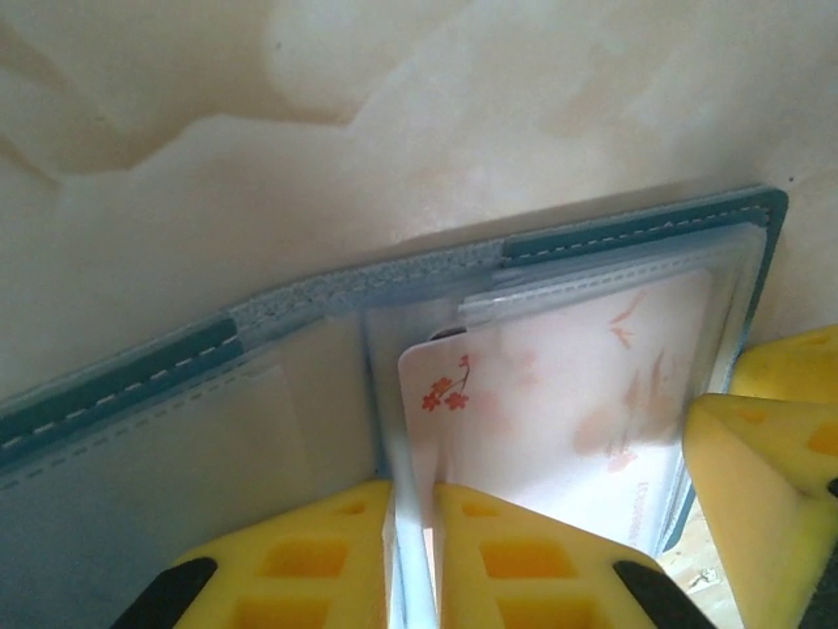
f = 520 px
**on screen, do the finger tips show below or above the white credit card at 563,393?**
below

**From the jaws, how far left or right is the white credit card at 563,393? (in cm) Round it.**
right 3

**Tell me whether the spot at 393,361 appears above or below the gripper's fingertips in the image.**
above

